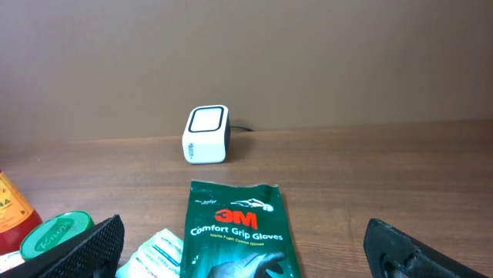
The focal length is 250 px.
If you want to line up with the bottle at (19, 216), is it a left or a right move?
left
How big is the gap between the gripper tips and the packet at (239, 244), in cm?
20.4
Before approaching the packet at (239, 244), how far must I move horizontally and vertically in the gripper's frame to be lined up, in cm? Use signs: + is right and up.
(-0.7, -15.4)
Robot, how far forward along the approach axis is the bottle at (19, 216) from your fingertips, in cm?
19.2
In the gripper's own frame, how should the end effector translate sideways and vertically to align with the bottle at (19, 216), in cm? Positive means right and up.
(-31.2, -17.0)
